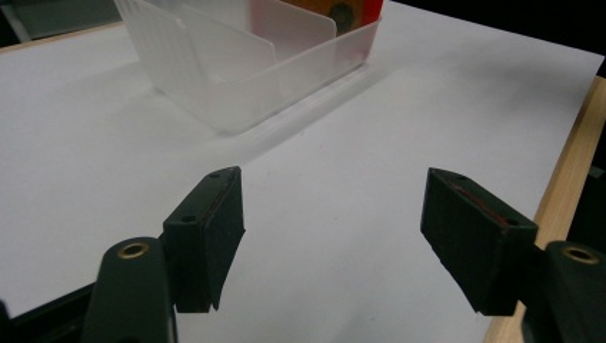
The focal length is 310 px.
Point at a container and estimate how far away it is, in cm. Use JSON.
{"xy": [239, 56], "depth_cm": 26.8}
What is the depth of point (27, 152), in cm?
23.0
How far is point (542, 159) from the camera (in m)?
0.26
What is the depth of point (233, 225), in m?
0.09
